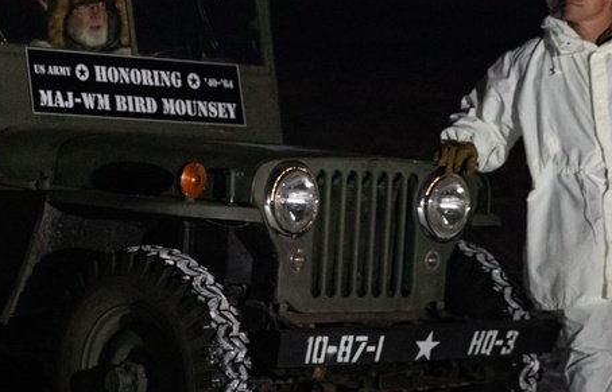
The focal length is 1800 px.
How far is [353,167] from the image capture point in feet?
18.6

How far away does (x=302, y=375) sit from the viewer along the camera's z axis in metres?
5.44

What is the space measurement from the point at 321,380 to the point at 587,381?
3.02ft

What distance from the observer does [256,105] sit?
6825 millimetres

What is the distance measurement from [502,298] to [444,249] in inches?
10.0

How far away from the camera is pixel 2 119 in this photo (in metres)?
6.19

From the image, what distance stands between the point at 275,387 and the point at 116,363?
496mm

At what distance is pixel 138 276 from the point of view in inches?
212

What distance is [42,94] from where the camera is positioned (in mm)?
6321

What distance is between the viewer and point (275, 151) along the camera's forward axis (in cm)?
564

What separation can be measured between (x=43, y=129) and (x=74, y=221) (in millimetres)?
446

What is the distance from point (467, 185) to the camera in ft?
19.5

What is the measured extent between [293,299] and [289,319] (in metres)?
0.07

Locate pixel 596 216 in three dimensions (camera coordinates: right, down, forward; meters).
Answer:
(0.94, 0.07, 5.83)

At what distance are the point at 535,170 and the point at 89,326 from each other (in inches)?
62.0

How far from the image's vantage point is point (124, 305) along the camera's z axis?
5462mm

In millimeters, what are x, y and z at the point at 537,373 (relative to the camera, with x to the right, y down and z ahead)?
(768, 590, 6004)

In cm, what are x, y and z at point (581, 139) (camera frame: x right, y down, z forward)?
(91, -19, 591)
